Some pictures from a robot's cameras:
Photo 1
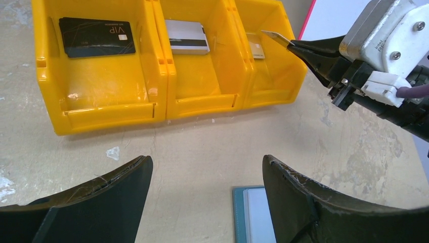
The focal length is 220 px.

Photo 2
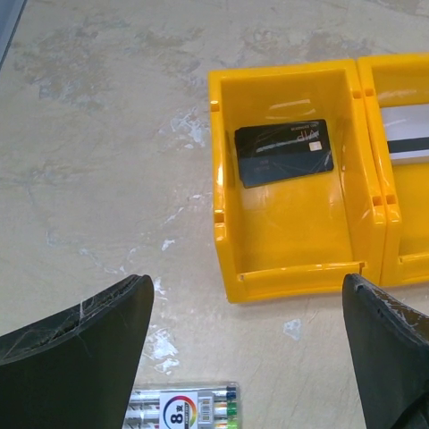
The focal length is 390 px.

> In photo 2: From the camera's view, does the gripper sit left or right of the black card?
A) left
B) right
A
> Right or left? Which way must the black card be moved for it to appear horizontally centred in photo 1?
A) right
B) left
A
